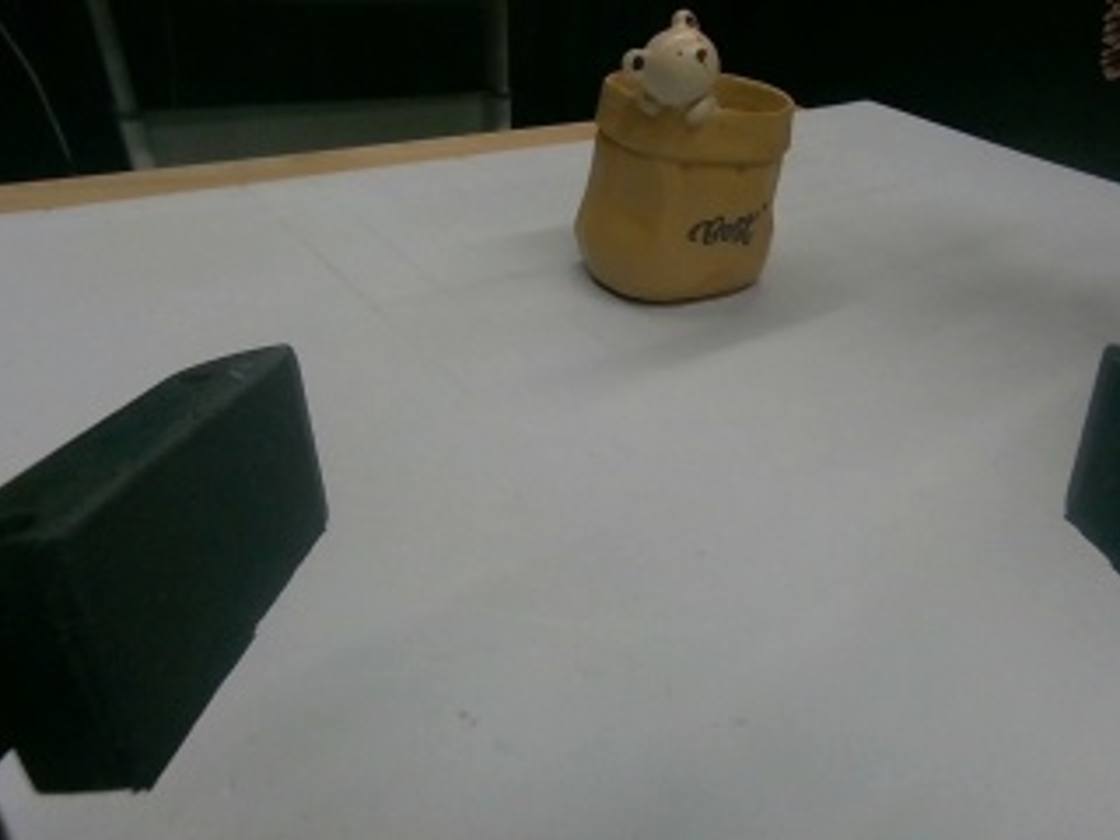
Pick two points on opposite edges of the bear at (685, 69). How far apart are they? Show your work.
Actual size ≈ 2.6 cm
Opposite edges: (653, 96), (712, 47)
Apparent size = √((712 - 653)² + (96 - 47)²) = 77 px
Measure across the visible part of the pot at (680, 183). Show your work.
Actual size ≈ 7.3 cm
Opposite edges: (592, 171), (771, 204)
Apparent size = √((771 - 592)² + (204 - 171)²) = 182 px
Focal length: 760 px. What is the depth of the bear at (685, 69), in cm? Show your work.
Depth = focal length × actual size / apparent size = 760 × 2.6 / 77 = 25.7 cm
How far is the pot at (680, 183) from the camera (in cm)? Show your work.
Depth = focal length × actual size / apparent size = 760 × 7.3 / 182 = 30.5 cm
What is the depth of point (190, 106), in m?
1.448
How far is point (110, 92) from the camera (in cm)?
134.5
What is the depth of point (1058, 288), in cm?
37.9
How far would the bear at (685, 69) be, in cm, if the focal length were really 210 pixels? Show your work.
Depth = focal length × actual size / apparent size = 210 × 2.6 / 77 = 7.1 cm
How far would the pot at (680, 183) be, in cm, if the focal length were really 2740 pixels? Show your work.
Depth = focal length × actual size / apparent size = 2740 × 7.3 / 182 = 109.9 cm
